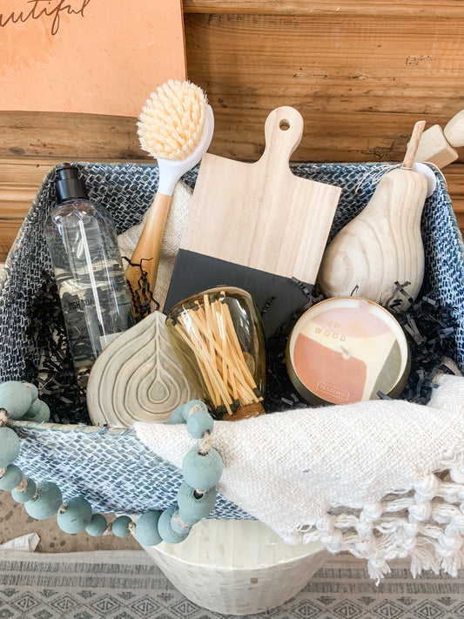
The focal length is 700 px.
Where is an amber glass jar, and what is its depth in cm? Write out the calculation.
Location: (222, 349)
Edges: (203, 293), (245, 415)
Size in pixels = √((245 − 203)² + (415 − 293)²) = 129 px
Actual size ≈ 9.5 cm
Distance = focal length × actual size ÷ size in pixels = 700 × 9.5 ÷ 129 = 51.6 cm
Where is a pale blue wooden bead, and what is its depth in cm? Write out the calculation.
Location: (194, 504)
Edges: (178, 501), (213, 505)
Size in pixels = √((213 − 178)² + (505 − 501)²) = 35 px
Actual size ≈ 2.2 cm
Distance = focal length × actual size ÷ size in pixels = 700 × 2.2 ÷ 35 = 44.0 cm
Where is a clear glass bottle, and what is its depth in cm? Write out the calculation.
Location: (87, 272)
Edges: (68, 164), (85, 385)
Size in pixels = √((85 − 68)² + (385 − 164)²) = 222 px
Actual size ≈ 17.6 cm
Distance = focal length × actual size ÷ size in pixels = 700 × 17.6 ÷ 222 = 55.5 cm
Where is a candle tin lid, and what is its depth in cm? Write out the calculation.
Location: (347, 353)
Edges: (286, 354), (408, 350)
Size in pixels = √((408 − 286)² + (354 − 350)²) = 122 px
Actual size ≈ 9.2 cm
Distance = focal length × actual size ÷ size in pixels = 700 × 9.2 ÷ 122 = 52.8 cm
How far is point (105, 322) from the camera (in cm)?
54.9
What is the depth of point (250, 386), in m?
0.512
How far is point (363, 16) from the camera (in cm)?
54.2
